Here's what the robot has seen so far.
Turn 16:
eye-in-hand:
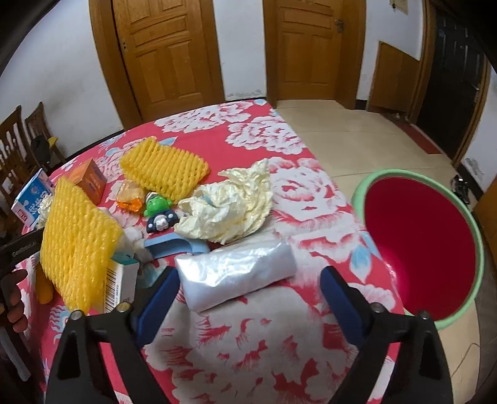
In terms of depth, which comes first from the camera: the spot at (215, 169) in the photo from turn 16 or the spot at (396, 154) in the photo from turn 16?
The spot at (215, 169) in the photo from turn 16.

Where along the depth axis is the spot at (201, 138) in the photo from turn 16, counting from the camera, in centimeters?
24.7 cm.

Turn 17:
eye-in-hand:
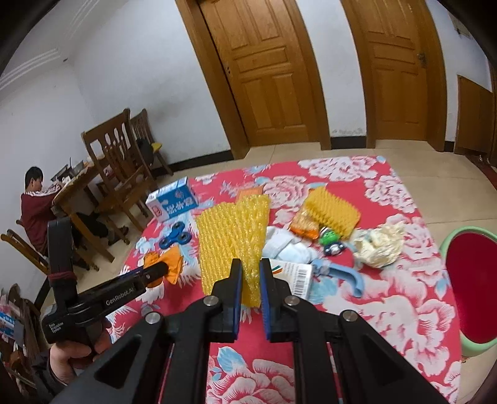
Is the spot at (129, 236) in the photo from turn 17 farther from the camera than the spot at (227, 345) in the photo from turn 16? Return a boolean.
True

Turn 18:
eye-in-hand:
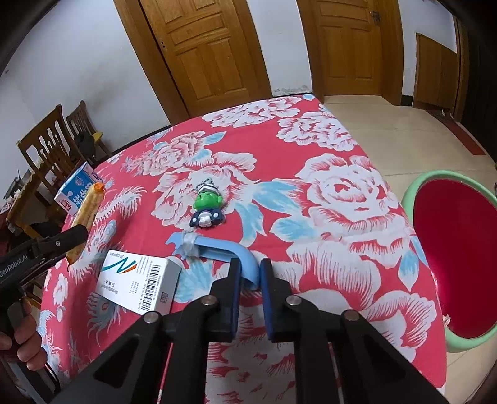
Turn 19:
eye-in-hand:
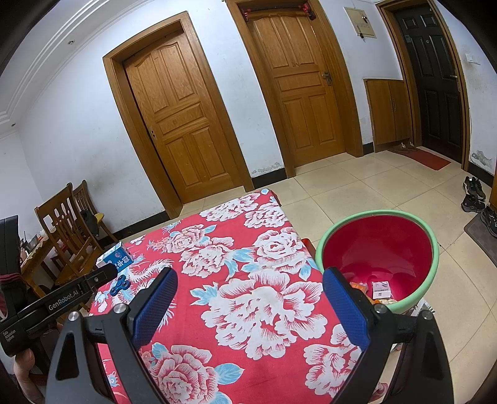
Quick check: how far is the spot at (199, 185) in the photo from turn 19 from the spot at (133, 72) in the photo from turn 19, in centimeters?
161.3 cm.

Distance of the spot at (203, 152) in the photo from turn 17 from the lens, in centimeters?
200.3 cm.

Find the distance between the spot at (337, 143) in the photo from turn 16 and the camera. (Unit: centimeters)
117.7 cm.

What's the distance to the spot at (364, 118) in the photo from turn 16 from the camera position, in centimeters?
145.2 cm.

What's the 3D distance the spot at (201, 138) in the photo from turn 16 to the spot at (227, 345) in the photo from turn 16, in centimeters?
24.7 cm.

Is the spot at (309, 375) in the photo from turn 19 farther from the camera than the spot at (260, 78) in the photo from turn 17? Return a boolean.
False

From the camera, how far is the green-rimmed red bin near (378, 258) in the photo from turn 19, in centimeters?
41.4 cm.

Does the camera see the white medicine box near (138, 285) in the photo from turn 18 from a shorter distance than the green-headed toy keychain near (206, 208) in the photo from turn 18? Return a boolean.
True

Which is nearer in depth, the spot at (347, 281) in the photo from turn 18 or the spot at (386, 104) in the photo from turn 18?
The spot at (347, 281) in the photo from turn 18.

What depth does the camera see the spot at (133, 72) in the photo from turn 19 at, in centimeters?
134.3 cm.

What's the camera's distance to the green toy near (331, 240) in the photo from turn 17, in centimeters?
23.3 cm.

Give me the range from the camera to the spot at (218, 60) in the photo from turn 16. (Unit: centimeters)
110.3 cm.

